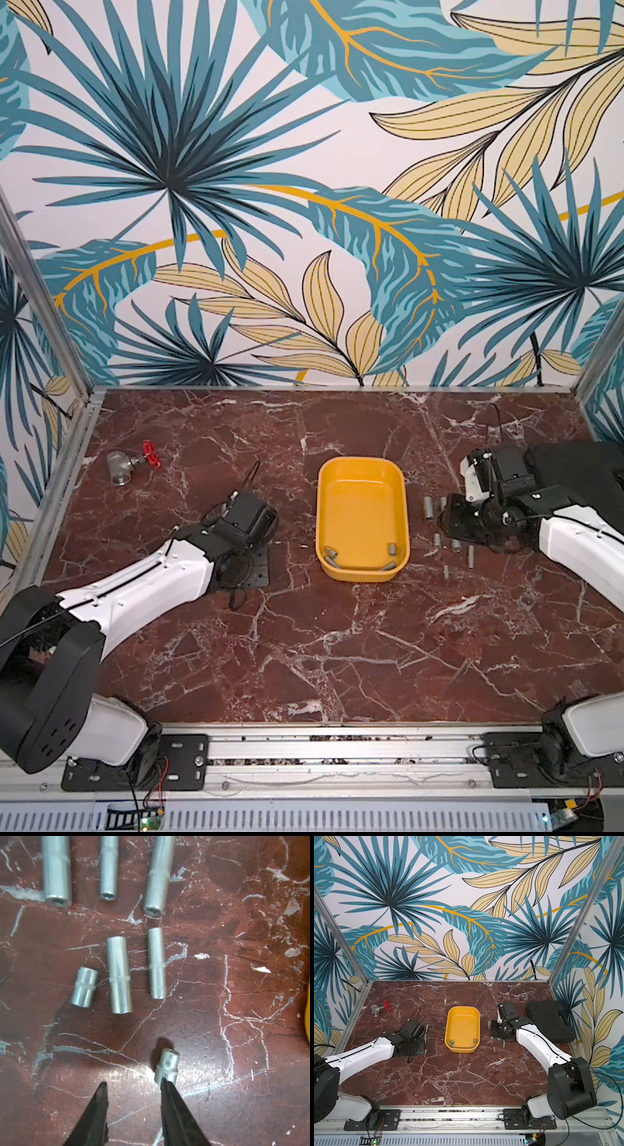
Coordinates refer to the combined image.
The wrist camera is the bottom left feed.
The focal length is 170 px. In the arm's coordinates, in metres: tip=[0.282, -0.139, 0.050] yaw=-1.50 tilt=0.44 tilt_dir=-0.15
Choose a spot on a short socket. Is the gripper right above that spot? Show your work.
Short socket: pixel (167, 1066)
Going straight down, the gripper lands at: (130, 1058)
Gap right in the image ≈ 0.026 m
Gap up in the image ≈ -0.004 m
Image right, in the arm's axes = (cos(yaw), sin(yaw)) = (cos(-1.50), sin(-1.50)) = (0.071, -0.997)
Image up, in the arm's axes = (-sin(yaw), cos(yaw)) = (0.997, 0.071)
Move = gap right · image right + gap up · image up = 0.026 · (0.071, -0.997) + (-0.004) · (0.997, 0.071) = (-0.002, -0.026) m
New position = tip + move = (0.282, -0.139) + (-0.002, -0.026) = (0.280, -0.165) m
Distance to move = √((-0.002)² + (-0.026)²) = 0.026 m
Lined up (within 0.02 m)? 0.026 ≥ 0.02, so no
